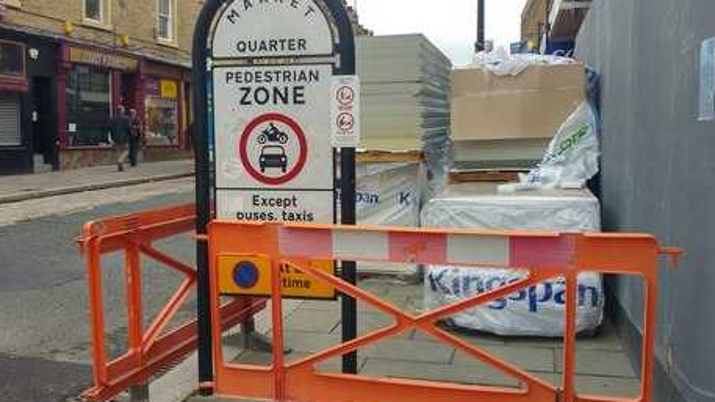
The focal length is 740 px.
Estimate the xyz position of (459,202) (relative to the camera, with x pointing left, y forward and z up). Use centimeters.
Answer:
(-79, 575, -1)

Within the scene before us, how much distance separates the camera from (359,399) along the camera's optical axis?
138 inches

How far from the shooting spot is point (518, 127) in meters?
7.37

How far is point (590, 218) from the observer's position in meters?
5.54

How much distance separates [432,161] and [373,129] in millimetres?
1309

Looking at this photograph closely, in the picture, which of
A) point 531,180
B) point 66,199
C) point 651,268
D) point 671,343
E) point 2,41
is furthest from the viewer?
point 2,41

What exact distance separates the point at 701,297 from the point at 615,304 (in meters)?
2.47

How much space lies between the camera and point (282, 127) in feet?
13.8

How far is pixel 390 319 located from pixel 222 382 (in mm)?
2485

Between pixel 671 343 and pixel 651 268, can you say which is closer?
pixel 651 268

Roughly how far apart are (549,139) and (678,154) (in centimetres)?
370

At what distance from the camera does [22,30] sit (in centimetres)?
1959

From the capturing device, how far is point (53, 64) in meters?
21.3

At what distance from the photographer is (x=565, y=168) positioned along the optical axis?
261 inches

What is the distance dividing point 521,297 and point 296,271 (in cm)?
183

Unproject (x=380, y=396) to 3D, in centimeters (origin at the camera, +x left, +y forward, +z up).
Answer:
(-11, 345, -92)

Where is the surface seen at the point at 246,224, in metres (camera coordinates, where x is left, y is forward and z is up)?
(0.53, 3.52, -0.11)

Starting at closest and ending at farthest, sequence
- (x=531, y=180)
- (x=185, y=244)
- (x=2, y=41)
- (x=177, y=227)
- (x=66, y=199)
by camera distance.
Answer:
(x=177, y=227), (x=531, y=180), (x=185, y=244), (x=66, y=199), (x=2, y=41)

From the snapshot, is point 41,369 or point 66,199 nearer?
point 41,369

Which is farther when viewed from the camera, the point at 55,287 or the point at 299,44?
the point at 55,287

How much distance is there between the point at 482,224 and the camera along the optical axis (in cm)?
568

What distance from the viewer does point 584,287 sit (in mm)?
5287

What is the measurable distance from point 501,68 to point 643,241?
468cm
